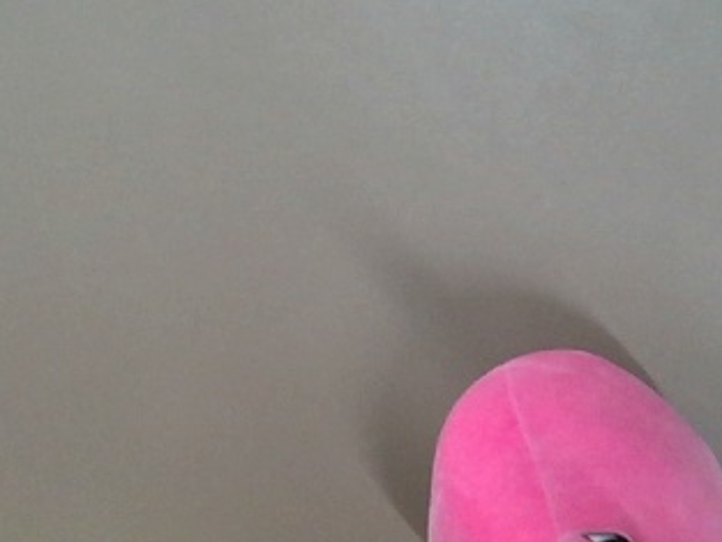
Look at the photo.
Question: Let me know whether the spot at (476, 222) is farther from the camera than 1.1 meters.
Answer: Nope

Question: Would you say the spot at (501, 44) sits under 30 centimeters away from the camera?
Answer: Nope

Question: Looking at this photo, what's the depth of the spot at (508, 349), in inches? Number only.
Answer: 18

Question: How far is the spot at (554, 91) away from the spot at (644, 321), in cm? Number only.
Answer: 12

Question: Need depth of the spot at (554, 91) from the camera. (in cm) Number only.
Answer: 44

